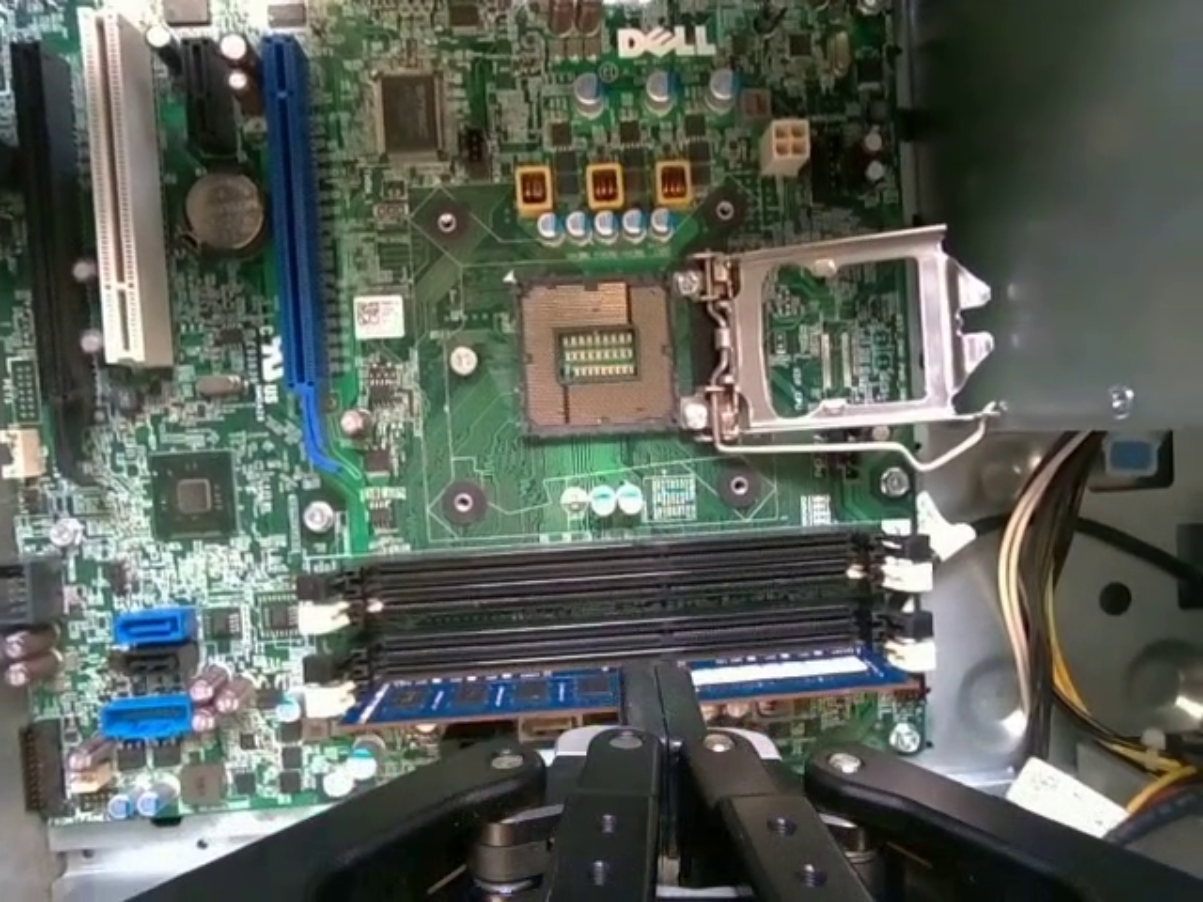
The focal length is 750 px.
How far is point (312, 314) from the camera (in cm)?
19.0
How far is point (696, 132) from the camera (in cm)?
20.1
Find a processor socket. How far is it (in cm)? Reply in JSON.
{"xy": [598, 350], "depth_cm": 20.1}
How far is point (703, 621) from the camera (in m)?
0.199
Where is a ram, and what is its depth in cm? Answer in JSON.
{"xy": [504, 694], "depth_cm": 18.4}
